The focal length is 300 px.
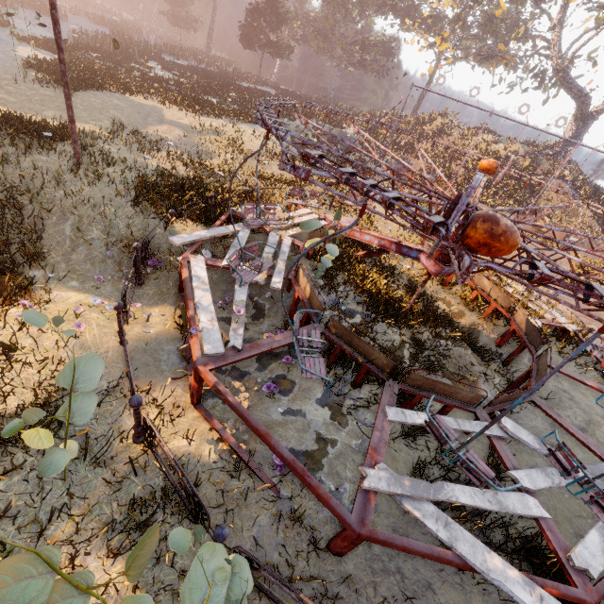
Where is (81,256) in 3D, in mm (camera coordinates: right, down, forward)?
(-5367, -1115, 7355)

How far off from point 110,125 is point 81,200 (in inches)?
310

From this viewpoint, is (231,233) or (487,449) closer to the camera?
(487,449)

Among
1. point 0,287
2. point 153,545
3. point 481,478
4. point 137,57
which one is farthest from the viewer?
point 137,57

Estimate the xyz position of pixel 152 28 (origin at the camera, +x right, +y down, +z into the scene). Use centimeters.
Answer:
(-2890, -5278, 5834)

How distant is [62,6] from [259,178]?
196 feet

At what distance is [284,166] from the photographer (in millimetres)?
3887

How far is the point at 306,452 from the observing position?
5156mm

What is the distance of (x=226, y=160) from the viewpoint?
47.3 ft

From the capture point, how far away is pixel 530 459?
271 inches

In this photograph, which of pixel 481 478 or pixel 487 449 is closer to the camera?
pixel 481 478

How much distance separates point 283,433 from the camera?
5.35 m

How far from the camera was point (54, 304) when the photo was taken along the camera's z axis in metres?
6.41

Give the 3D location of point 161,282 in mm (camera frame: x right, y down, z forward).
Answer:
(-3620, -500, 7801)

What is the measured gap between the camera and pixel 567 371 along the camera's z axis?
7.79 m

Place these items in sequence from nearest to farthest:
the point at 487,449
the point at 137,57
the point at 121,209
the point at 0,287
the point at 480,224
1. the point at 480,224
2. the point at 0,287
3. the point at 487,449
4. the point at 121,209
5. the point at 137,57

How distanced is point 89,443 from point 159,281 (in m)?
4.21

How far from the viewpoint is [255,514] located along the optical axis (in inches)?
174

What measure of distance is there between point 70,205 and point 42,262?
6.08 feet

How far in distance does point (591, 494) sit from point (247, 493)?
16.1 ft

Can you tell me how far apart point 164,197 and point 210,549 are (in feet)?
29.4

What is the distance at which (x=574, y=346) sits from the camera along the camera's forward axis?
10.2 meters

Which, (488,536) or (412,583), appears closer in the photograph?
(412,583)
